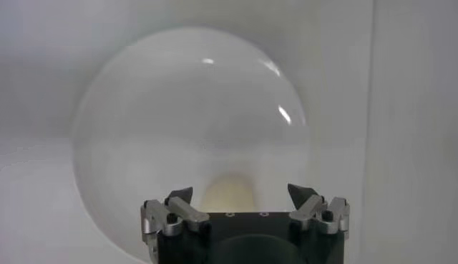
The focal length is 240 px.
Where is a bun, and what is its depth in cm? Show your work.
Position in the image: (229, 194)
Edges: (205, 193), (253, 193)
Apparent size = 253 - 205 = 48 px
Actual size ~ 7.3 cm
Depth = focal length * actual size / apparent size = 240 * 7.3 / 48 = 36.5 cm
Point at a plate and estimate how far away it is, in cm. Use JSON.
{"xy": [178, 107], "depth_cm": 31.3}
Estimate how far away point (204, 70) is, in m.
0.318
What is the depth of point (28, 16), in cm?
26.3
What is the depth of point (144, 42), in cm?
28.3
